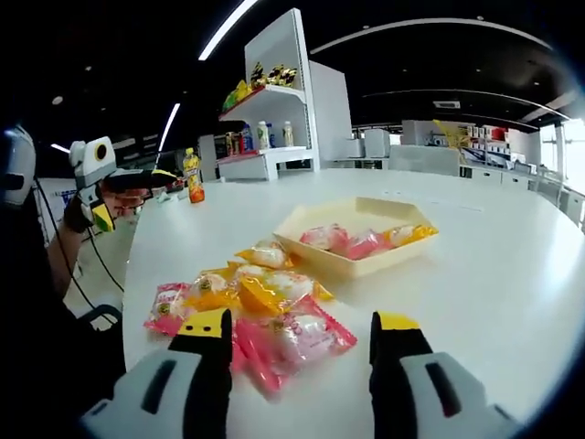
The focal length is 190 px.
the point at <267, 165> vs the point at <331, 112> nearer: the point at <267, 165>
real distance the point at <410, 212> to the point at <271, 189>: 53.9 centimetres
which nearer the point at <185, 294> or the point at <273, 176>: the point at <185, 294>
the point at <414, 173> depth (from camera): 85.0 centimetres
